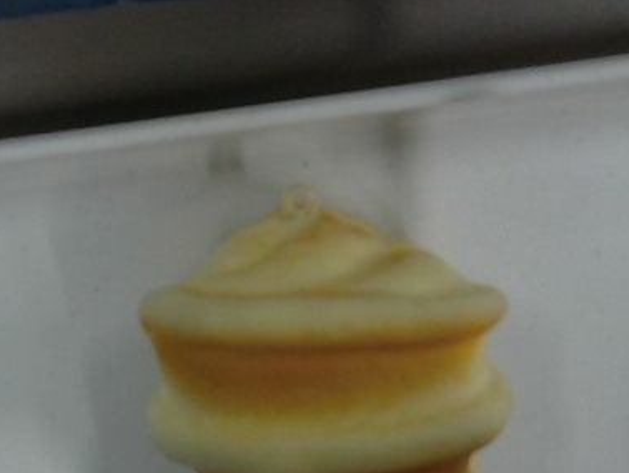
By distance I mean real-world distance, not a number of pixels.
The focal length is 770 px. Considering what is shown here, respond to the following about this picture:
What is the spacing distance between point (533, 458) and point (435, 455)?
5.8cm

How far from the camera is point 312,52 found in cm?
13.5

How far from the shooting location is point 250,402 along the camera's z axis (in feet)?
0.394

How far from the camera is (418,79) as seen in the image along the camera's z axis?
0.139m

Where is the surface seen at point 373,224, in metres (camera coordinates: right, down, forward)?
(0.011, -0.002, 0.147)

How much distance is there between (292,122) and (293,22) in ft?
0.056

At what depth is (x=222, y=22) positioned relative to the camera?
0.131 m

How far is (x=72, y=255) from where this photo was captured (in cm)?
14.3

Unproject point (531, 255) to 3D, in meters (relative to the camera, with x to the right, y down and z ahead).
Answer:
(0.042, 0.004, 0.153)

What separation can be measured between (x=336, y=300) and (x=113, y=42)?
0.190 feet

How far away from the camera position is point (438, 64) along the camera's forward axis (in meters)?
0.138

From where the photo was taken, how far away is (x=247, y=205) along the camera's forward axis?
14.3cm

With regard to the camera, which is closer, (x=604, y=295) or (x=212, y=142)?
(x=212, y=142)

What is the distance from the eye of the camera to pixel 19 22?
12.7 centimetres

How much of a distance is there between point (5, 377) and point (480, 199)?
9.9 centimetres

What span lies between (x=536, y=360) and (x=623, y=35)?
65mm

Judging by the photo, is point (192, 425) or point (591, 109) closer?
point (192, 425)

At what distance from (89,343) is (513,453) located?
0.093 metres

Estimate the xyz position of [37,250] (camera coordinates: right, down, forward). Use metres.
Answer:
(-0.052, 0.003, 0.142)

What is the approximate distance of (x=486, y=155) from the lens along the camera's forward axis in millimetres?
144

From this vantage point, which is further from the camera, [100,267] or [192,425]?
[100,267]
